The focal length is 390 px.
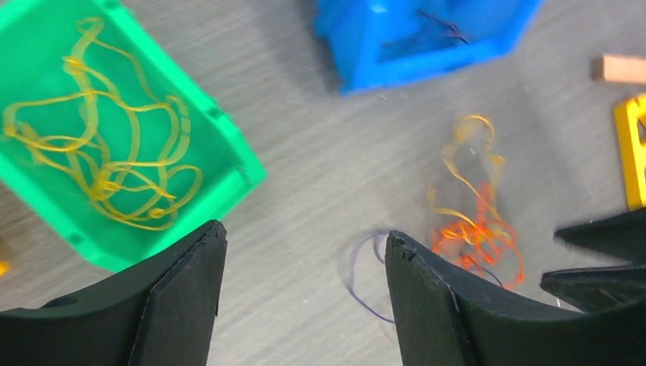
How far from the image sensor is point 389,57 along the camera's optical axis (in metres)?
0.36

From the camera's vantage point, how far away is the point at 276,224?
1.105 ft

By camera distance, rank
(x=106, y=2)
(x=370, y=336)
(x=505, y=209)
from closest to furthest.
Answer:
(x=106, y=2), (x=370, y=336), (x=505, y=209)

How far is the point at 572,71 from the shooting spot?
1.410ft

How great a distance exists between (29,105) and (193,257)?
26.1cm

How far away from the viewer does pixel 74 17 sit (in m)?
0.26

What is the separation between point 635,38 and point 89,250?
0.59m

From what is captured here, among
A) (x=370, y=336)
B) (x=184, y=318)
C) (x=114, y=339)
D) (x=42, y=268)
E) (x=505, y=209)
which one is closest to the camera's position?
(x=114, y=339)

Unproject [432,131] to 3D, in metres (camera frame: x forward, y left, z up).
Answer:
(0.381, -0.106, 0.050)

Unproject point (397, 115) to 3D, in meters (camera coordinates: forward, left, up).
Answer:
(0.370, -0.070, 0.064)

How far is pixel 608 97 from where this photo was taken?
1.456 feet

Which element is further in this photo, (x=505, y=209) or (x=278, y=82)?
(x=505, y=209)

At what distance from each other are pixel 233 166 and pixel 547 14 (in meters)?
0.38

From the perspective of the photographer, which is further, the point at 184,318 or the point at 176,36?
the point at 176,36

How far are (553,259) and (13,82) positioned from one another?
51.2cm

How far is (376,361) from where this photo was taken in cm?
36.2

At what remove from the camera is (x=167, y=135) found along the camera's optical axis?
0.31 meters

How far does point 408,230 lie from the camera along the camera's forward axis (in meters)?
0.37

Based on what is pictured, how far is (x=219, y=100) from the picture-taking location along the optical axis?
0.33 metres

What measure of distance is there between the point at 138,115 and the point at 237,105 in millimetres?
79

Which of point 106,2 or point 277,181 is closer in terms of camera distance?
point 106,2

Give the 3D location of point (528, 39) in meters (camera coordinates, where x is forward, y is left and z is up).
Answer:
(0.414, -0.216, 0.152)

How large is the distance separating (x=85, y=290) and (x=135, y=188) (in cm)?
23.4
